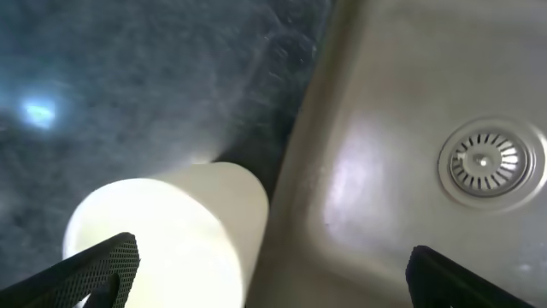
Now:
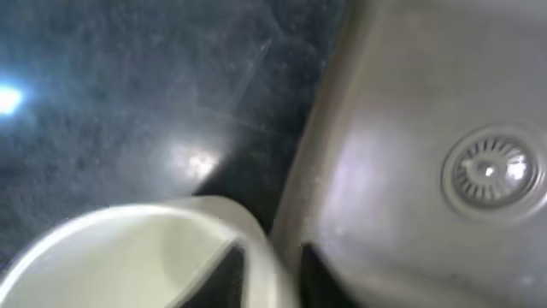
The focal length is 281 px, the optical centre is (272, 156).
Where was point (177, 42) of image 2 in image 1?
[200, 36]
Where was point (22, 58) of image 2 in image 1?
[81, 54]
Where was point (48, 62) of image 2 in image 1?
[100, 57]
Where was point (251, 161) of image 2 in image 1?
[258, 131]
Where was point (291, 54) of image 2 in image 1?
[288, 42]
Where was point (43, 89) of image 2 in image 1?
[95, 78]
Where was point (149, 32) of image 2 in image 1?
[179, 29]
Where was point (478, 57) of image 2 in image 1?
[441, 41]
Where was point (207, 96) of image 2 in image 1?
[223, 78]
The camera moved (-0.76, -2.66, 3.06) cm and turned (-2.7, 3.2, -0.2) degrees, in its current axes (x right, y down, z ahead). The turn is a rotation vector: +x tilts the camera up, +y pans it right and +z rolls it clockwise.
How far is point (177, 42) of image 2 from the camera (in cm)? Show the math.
Same point in image 1: (200, 36)
Lens distortion: small
Without the rotation = (200, 36) rotated by (2.7, -3.2, 0.2) degrees = (182, 18)
Parallax in y = 18 - 42 = -24 px
Pixels from centre = 18 - 156 = -138 px
Depth = (focal length * move down - pixels from centre * move ahead) / parallax = (281 * (-2.66) - (-138) * 3.06) / (-24) = (-747.46 - (-422.28)) / (-24) = -325.18 / (-24) = 13.5 cm
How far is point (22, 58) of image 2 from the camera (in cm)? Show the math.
Same point in image 1: (81, 54)
Lens distortion: small
Without the rotation = (81, 54) rotated by (2.7, -3.2, 0.2) degrees = (54, 33)
Parallax in x = 54 - 22 = 32 px
Pixels from centre = 54 - 272 = -218 px
Depth = (focal length * move right - pixels from centre * move ahead) / parallax = (281 * (-0.76) - (-218) * 3.06) / 32 = (-213.56 - (-667.08)) / 32 = 453.52 / 32 = 14.2 cm
